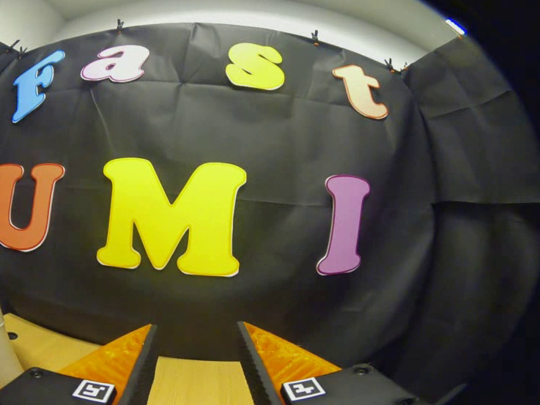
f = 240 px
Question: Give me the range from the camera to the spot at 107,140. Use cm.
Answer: 50.9

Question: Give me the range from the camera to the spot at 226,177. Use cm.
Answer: 57.8

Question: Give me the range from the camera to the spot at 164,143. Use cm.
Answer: 55.1

